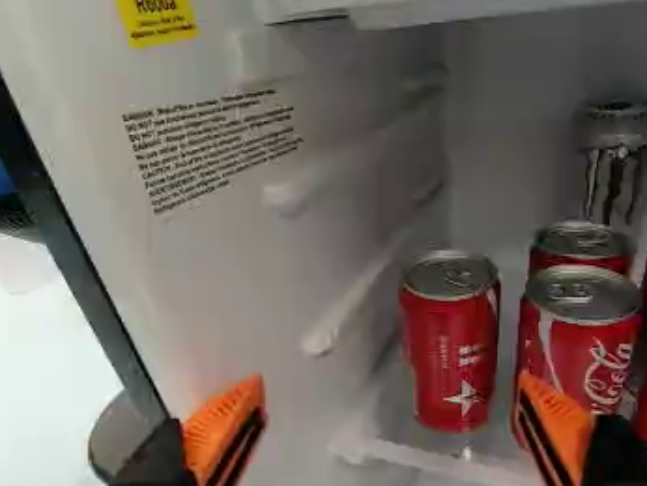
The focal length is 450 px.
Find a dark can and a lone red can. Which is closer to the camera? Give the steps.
Dark can: pixel (616, 171), depth ≈ 32.9 cm
Lone red can: pixel (453, 343), depth ≈ 23.7 cm
Comparison: 23.7 < 32.9
Closer: lone red can
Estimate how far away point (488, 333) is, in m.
0.244
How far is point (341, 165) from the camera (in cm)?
24.9
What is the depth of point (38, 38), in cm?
10.6
